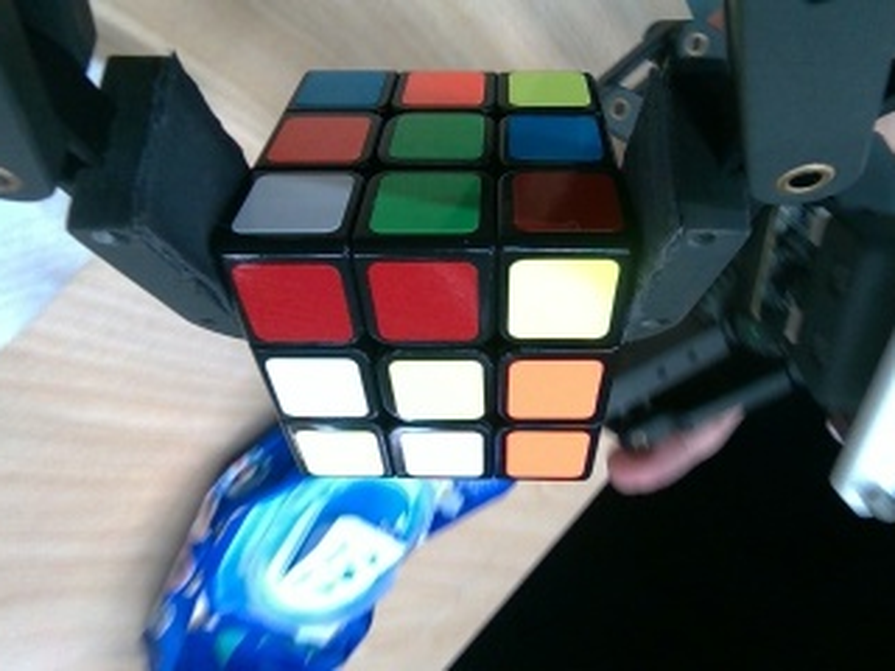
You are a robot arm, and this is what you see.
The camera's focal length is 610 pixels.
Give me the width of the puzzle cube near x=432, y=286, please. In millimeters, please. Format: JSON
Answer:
{"answer_mm": 56}
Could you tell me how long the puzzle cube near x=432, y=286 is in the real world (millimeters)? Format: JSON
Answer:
{"answer_mm": 88}
